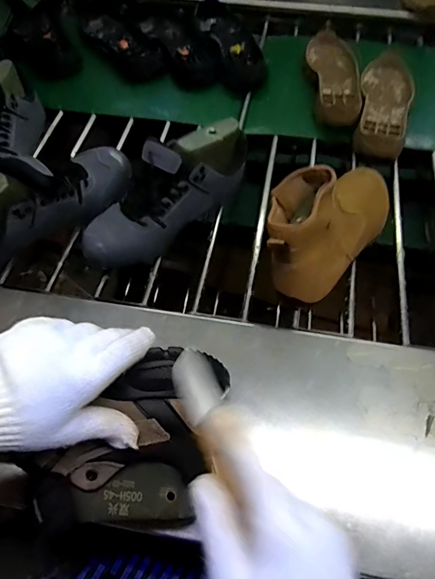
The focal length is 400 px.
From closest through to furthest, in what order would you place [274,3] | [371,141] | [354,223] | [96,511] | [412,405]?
1. [96,511]
2. [412,405]
3. [354,223]
4. [371,141]
5. [274,3]

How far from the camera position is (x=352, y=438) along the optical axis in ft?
1.396

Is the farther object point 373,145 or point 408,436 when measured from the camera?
point 373,145

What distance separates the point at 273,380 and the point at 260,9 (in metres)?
0.868

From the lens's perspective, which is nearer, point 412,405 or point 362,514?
point 362,514

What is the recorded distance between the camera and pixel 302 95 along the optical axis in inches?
30.07

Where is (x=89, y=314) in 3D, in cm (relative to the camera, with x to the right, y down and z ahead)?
(-16.8, 3.2, 52.1)

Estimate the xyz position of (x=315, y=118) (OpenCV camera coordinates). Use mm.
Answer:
(177, -311, 720)

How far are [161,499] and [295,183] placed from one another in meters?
0.376

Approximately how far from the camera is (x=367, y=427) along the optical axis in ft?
1.413

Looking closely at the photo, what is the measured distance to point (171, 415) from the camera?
357 millimetres

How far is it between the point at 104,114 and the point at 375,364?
0.667 m

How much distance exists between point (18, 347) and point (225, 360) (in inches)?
9.16

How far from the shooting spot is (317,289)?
1.685 ft

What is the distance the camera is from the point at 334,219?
1.608ft

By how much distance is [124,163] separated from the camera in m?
0.609

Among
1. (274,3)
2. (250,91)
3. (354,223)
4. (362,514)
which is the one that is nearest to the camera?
(362,514)

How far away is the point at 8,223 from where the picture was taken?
512 mm

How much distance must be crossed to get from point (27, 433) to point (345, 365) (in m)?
0.336

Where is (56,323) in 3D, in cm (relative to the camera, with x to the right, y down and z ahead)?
(-14.0, 2.9, 34.5)

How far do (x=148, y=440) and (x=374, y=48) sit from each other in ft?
3.198

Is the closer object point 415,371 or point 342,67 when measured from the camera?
point 415,371

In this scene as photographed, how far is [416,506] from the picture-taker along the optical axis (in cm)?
39.4
